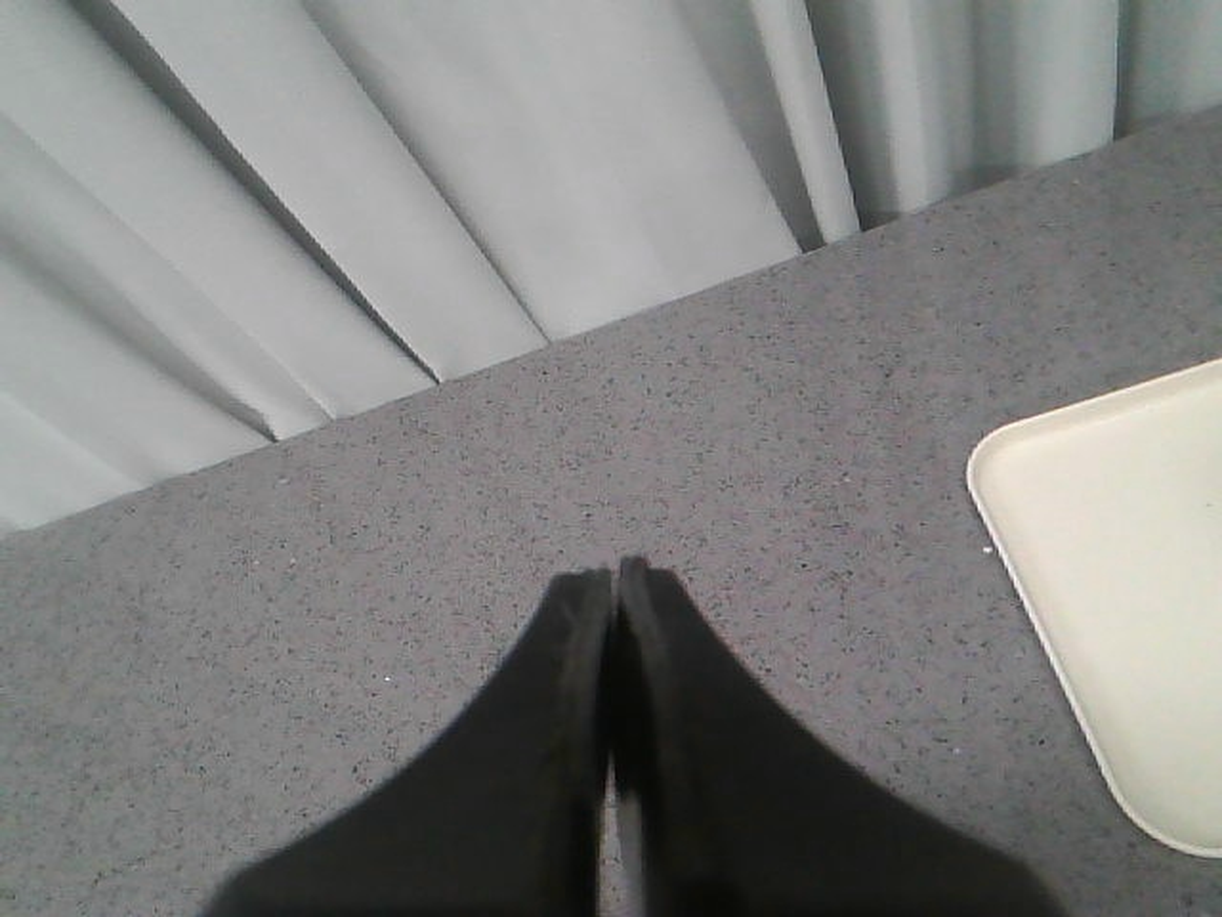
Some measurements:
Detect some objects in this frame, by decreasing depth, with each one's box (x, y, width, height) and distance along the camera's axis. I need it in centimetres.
1. white curtain: [0, 0, 1222, 531]; 55.9 cm
2. cream plastic tray: [968, 361, 254, 497]; 46.2 cm

